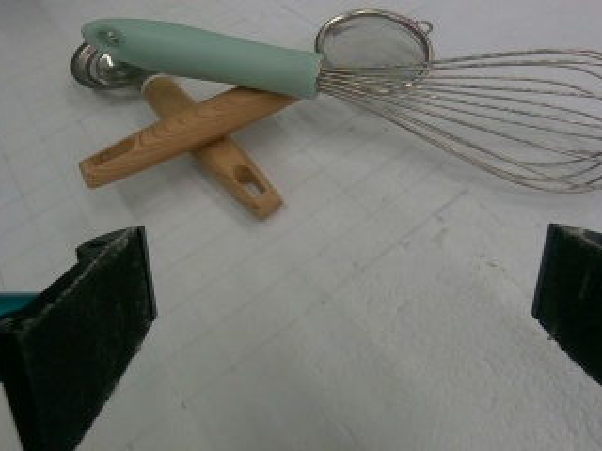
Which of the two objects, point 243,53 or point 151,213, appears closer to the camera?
point 243,53

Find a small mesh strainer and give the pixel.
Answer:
(375, 38)

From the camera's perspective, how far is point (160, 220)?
0.21 metres

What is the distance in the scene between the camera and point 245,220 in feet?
0.68

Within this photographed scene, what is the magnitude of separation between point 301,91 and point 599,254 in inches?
5.92

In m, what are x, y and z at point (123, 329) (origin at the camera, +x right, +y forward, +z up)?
(-0.035, 0.081, -0.021)

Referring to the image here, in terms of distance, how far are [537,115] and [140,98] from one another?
0.24 m

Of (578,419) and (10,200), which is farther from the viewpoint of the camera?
(10,200)

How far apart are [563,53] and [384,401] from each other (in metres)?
0.23

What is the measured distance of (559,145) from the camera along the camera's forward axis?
215 mm

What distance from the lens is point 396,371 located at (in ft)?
0.53

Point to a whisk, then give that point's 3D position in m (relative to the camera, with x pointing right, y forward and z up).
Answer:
(427, 79), at (0.078, 0.252, 0.090)

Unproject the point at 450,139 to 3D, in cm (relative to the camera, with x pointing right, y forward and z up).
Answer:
(8.2, 22.4, 4.7)

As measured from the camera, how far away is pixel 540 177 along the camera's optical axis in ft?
0.67

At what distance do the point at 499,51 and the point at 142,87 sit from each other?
0.23 m

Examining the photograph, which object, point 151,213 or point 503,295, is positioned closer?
point 503,295

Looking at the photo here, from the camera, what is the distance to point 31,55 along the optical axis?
1.019ft

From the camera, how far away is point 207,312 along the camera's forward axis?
0.18 m

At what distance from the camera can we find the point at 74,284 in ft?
0.22
